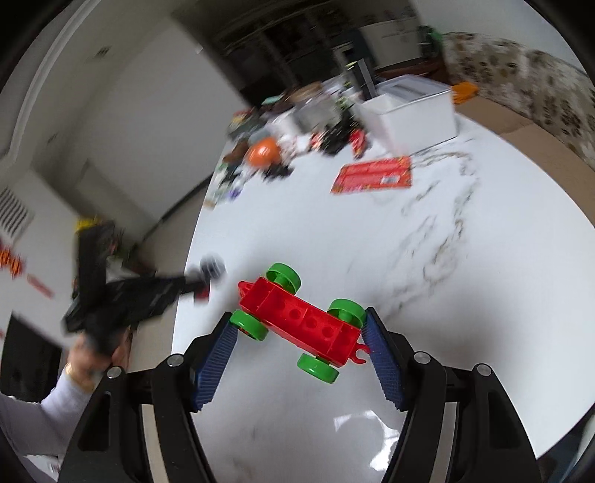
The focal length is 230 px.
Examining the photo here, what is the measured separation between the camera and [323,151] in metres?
0.48

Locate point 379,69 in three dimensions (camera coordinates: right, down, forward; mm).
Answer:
(648, -1525, 1292)

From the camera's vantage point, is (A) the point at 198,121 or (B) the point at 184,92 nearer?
(B) the point at 184,92

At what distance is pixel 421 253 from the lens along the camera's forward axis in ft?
0.87

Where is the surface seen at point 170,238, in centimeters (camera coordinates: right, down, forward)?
(-186.1, -27.5, 291.0)

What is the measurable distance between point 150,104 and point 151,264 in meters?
2.33

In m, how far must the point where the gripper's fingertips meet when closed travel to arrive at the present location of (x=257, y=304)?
0.04

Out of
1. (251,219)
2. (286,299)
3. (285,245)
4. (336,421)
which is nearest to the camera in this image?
(286,299)

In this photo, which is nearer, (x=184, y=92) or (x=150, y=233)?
(x=184, y=92)

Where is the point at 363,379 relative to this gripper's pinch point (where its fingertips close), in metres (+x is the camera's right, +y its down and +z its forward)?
(0.069, 0.098, 0.089)

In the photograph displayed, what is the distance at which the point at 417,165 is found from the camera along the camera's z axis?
1.142 feet

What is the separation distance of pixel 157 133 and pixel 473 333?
369.3cm

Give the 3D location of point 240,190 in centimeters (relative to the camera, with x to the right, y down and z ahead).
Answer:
(-17.4, -19.9, 63.7)

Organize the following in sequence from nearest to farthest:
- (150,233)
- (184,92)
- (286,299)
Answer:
(286,299), (184,92), (150,233)

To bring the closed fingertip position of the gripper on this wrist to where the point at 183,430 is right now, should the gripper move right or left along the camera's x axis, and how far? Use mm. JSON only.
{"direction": "left", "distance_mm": 33}

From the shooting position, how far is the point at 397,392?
0.208ft

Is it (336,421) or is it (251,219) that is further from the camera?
(251,219)

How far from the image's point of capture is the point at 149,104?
210.1cm

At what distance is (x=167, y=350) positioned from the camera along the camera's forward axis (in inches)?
62.16

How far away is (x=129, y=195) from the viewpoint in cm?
301.7

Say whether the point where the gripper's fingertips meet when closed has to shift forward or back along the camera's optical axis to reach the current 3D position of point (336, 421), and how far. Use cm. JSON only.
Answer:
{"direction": "forward", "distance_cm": 7.4}

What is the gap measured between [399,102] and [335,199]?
22.9cm

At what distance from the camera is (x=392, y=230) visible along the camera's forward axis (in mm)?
307

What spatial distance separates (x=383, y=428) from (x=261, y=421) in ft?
0.51

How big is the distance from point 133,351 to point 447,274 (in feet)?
9.16

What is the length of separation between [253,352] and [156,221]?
165.34 inches

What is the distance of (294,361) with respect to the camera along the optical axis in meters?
0.27
